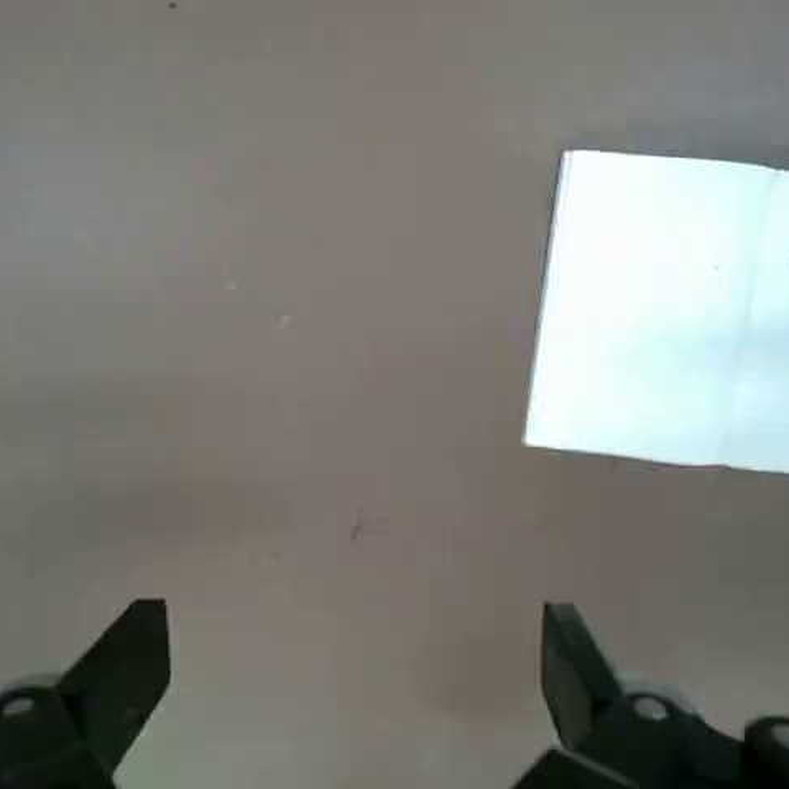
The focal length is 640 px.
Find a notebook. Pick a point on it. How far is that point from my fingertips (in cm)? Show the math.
Where the fingertips would meet: at (358, 610), depth ~ 15.6 cm
Notebook: at (727, 316), depth ~ 44.6 cm
Forward = object depth - fingertip depth = 44.6 - 15.6 = 29.0 cm
Right of the fingertips ~ 24.4 cm
Down from the fingertips ~ -11.2 cm
Straight-line distance = sqrt(forward**2 + right**2 + down**2) = sqrt(29.0**2 + 24.4**2 + (-11.2)**2) = 39.5 cm
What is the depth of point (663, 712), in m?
0.094
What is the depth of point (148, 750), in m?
0.563
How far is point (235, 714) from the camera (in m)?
0.549
